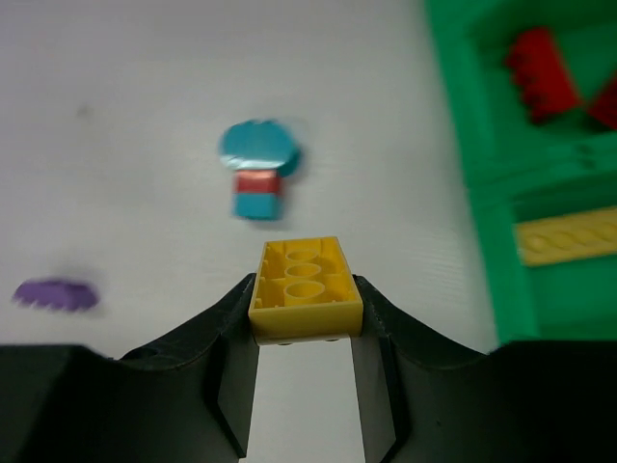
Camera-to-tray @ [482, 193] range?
About 261 millimetres from the camera.

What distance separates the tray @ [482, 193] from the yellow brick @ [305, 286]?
roughly 191 millimetres

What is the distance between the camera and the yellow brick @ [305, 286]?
Looks like 121 millimetres.

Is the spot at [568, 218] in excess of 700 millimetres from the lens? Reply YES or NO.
NO

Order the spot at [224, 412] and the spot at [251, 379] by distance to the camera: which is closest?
The spot at [224, 412] sits closer.

